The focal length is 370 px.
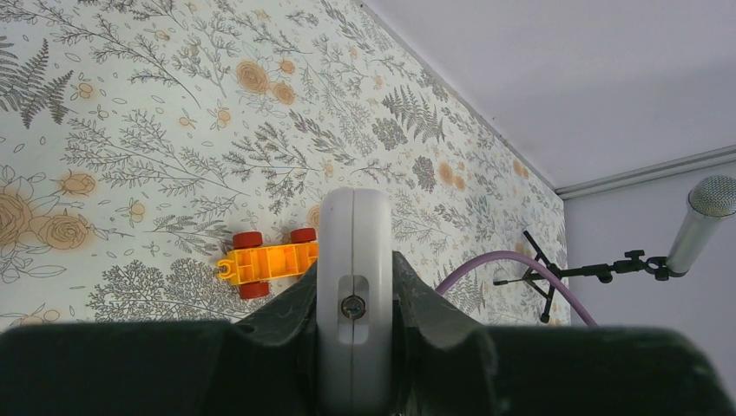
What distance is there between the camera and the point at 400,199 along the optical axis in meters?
0.551

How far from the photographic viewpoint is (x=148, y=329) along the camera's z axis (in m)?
0.033

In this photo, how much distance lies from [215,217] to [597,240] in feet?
3.007

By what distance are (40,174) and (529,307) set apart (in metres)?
0.768

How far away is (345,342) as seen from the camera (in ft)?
0.275

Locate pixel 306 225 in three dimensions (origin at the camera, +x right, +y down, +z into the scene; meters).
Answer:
(-0.072, 0.016, 0.429)

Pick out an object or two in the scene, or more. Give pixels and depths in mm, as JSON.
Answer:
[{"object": "toy car", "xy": [265, 262], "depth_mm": 360}, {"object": "microphone", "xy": [706, 211], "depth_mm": 433}, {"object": "remote control", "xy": [351, 230], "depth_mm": 88}]

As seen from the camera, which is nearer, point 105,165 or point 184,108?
point 105,165

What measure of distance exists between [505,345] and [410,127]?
0.590m

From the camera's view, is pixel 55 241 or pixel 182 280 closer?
pixel 55 241

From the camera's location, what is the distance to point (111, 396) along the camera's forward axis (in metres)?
0.030

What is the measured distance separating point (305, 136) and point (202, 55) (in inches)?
5.47

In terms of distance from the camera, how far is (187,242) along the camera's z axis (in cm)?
33.8

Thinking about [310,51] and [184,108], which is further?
[310,51]

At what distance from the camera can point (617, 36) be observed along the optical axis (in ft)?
1.964

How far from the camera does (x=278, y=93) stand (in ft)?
1.456

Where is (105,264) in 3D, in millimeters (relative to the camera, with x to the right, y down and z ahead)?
(-210, 42, 293)

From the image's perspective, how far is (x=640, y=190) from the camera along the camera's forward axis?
0.899 metres
